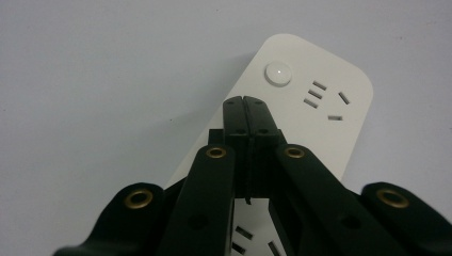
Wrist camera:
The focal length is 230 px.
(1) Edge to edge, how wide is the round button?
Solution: In reality, the round button is 1.5 cm wide.
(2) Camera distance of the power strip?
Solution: The power strip has a depth from the camera of 12.5 cm.
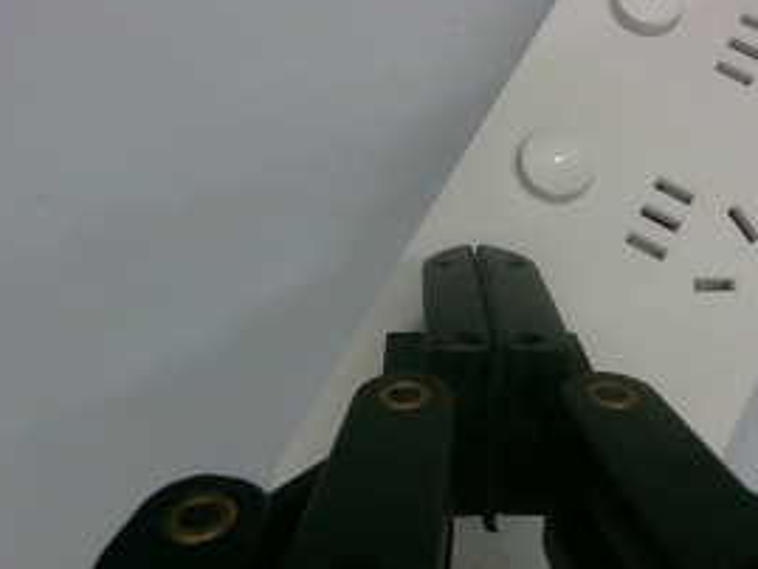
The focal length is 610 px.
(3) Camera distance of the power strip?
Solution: The power strip has a depth from the camera of 11.8 cm.
